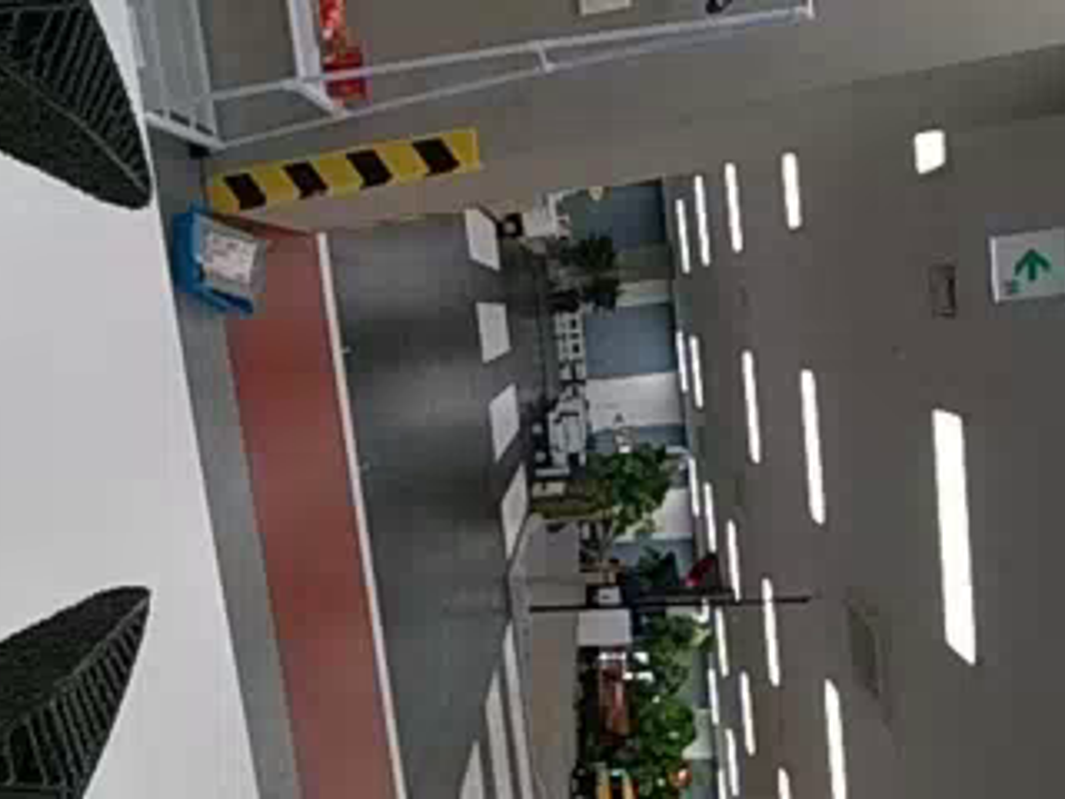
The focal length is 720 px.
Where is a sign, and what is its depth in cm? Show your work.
Position in the image: (1033, 267)
Edge pixels: (1029, 230), (1034, 296)
Apparent span = √((1034 - 1029)² + (296 - 230)²) = 66 px
Physical span ≈ 22.8 cm
Depth = focal length · physical span / apparent span = 720 · 22.8 / 66 = 248.7 cm
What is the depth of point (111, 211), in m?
0.399
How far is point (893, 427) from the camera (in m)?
4.279
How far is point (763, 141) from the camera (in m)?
2.173
